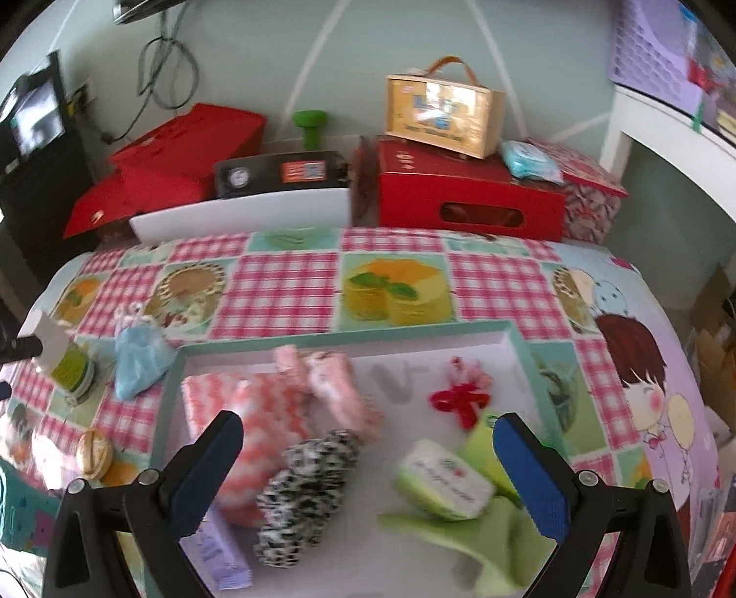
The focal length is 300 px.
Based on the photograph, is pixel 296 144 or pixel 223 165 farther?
pixel 296 144

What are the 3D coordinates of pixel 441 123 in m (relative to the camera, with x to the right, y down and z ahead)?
(0.129, -0.316, 0.462)

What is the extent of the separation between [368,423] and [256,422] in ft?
0.218

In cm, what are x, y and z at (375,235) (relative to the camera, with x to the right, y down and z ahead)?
(0.9, -7.9, 36.9)

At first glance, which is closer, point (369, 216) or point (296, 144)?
point (369, 216)

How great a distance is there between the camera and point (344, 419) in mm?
151

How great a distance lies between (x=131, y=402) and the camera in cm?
21.2

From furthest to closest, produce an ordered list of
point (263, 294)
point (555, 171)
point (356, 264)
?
point (555, 171) > point (356, 264) > point (263, 294)

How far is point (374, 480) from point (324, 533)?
1.99 inches

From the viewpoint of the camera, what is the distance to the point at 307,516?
127 millimetres

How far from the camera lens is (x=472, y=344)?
0.249 m

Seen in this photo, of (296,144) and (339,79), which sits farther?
(296,144)

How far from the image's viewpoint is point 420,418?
0.208m

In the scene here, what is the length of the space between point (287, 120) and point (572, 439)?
748mm

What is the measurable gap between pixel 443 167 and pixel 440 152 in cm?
8.1

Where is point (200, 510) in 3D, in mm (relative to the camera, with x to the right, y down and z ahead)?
(-48, 59, 60)

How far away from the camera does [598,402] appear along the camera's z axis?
20.6 cm

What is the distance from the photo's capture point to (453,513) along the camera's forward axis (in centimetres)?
11.2

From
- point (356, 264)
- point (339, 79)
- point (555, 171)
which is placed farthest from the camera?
point (339, 79)

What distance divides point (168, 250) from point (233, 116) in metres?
0.353

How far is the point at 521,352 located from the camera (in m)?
0.222

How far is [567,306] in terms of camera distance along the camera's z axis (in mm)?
289

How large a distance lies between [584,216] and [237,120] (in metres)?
0.742
